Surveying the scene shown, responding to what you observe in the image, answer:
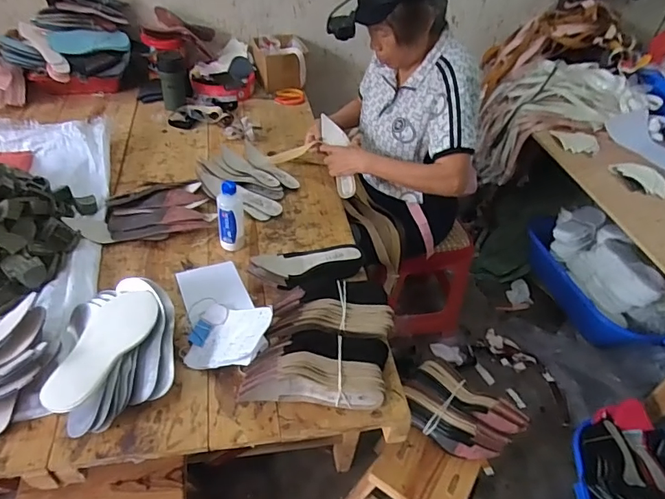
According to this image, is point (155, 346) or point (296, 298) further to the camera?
point (296, 298)

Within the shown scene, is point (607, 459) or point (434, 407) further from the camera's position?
point (607, 459)

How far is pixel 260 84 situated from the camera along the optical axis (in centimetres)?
171.5

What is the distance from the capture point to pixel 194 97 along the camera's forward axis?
5.172 feet

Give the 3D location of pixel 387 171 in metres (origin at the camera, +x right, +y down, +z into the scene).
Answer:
(0.136, -0.193, 1.144)

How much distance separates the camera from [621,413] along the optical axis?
138.7 centimetres

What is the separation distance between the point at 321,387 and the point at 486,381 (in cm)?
110.5

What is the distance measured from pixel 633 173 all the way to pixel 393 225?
2.460 ft

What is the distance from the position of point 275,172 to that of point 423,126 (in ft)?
1.36

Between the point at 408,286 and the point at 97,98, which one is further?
the point at 408,286

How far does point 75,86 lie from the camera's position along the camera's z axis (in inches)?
62.65

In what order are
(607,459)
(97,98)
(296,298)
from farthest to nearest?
(97,98) > (607,459) > (296,298)

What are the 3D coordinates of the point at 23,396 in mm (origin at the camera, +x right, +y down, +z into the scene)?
(-521, 247, 739)

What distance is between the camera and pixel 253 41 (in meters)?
1.71

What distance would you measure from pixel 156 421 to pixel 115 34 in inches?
52.85

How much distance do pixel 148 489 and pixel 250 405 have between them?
328 millimetres

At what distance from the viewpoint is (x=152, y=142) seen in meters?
1.38

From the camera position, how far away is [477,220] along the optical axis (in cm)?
228.9

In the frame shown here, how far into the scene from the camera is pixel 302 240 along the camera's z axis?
3.671 ft

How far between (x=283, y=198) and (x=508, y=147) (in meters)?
0.93

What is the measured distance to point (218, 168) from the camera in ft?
4.11

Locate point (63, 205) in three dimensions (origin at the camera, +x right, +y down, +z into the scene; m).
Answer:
(-0.654, -0.106, 1.072)

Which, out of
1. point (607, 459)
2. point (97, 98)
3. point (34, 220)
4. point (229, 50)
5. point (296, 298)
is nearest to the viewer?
point (296, 298)
